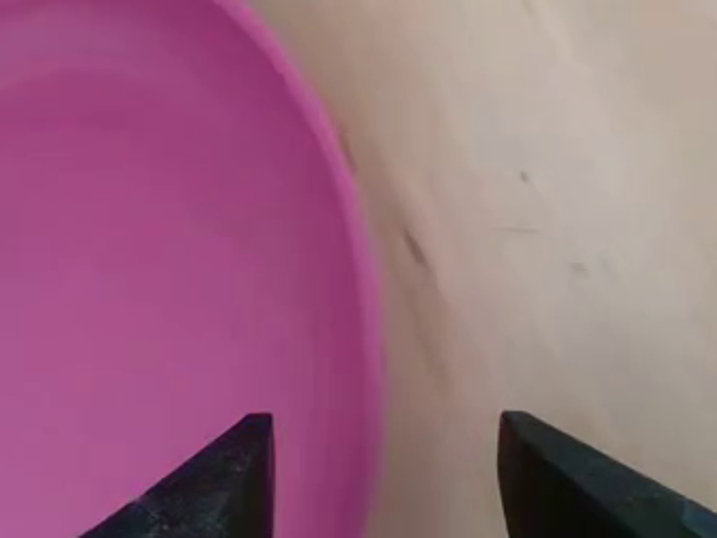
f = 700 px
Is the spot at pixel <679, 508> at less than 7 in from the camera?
yes
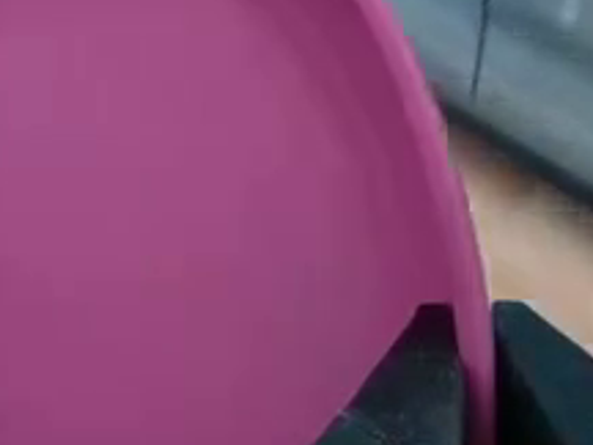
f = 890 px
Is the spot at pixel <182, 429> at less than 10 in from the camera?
yes
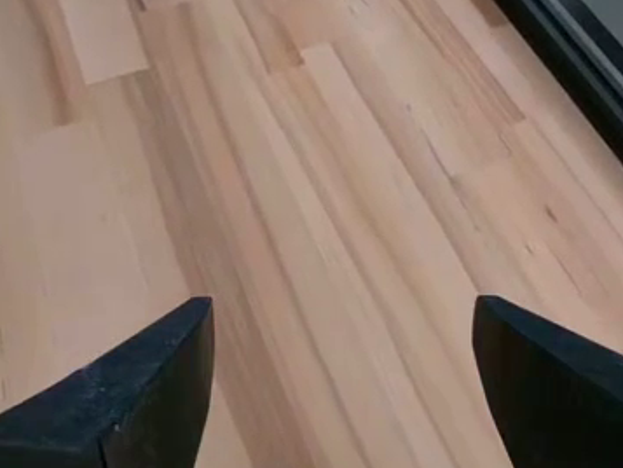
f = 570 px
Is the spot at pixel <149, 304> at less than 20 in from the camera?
yes
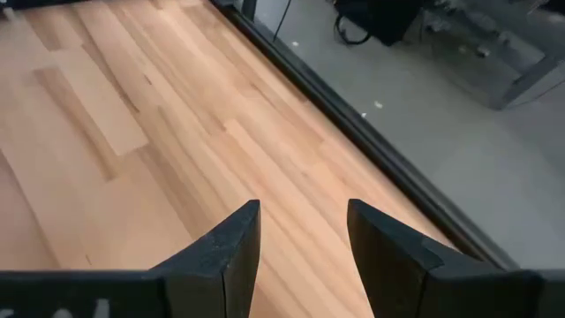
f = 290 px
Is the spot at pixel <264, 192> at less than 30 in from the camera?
yes
